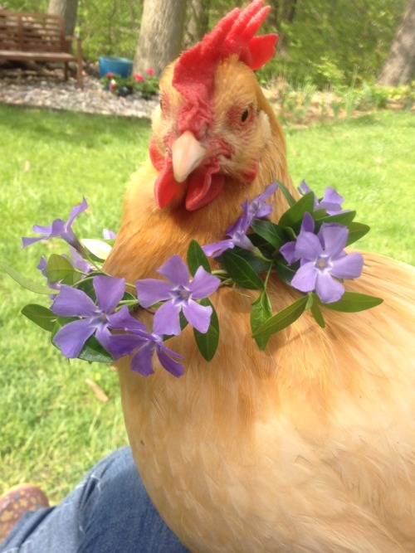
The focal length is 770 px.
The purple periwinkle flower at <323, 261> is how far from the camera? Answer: The depth is 42.5 cm.
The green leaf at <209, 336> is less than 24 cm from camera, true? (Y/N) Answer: N
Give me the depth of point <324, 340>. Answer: I'd estimate 46.4 cm.
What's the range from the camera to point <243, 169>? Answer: Maybe 44.7 cm.
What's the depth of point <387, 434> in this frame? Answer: It's 45.2 cm away.
